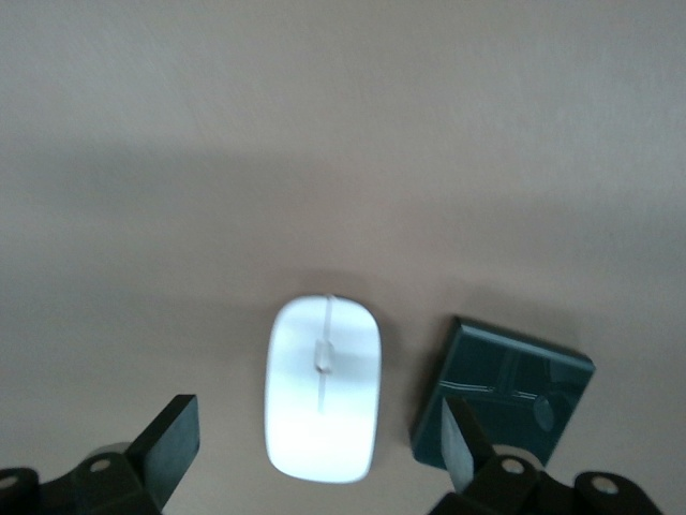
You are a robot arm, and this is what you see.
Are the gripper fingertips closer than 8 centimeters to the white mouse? yep
